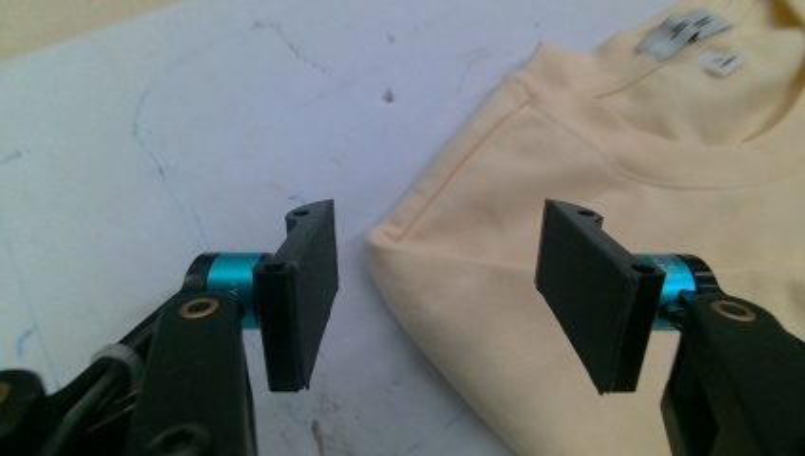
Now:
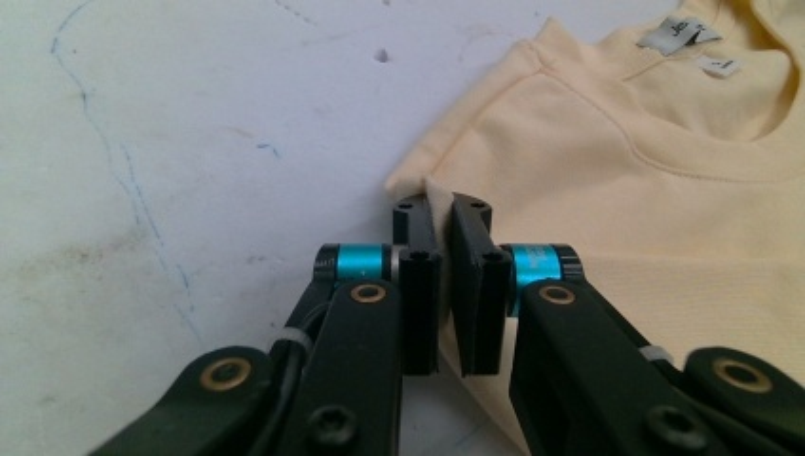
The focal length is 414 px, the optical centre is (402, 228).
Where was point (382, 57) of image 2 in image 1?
[388, 98]
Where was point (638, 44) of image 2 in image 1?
[636, 49]
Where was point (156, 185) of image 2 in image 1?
[219, 239]
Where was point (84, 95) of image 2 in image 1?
[161, 170]
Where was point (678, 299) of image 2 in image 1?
hidden
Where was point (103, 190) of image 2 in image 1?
[184, 247]
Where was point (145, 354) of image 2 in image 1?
hidden
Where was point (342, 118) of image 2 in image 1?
[355, 164]
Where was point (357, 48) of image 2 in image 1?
[367, 92]
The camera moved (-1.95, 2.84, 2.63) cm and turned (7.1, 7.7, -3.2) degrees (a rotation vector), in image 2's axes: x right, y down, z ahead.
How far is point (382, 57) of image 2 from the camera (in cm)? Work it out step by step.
In image 1: (388, 98)
Lens distortion: small
With the camera's turn undone = (388, 98) rotated by (-7.1, -7.7, 3.2) degrees = (339, 149)
Disparity in y = 149 - 57 = 92 px
Pixels from centre = 149 - 228 = -79 px
Depth = (focal length * move down - pixels from centre * move ahead) / disparity = (414 * 2.84 - (-79) * 2.63) / 92 = (1175.76 - (-207.77)) / 92 = 1383.53 / 92 = 15.0 cm
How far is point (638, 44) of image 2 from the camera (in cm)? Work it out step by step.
In image 1: (636, 49)
Lens distortion: small
With the camera's turn undone = (636, 49) rotated by (-7.1, -7.7, 3.2) degrees = (567, 126)
Disparity in y = 126 - 44 = 82 px
Pixels from centre = 126 - 228 = -102 px
Depth = (focal length * move down - pixels from centre * move ahead) / disparity = (414 * 2.84 - (-102) * 2.63) / 82 = (1175.76 - (-268.26)) / 82 = 1444.02 / 82 = 17.6 cm
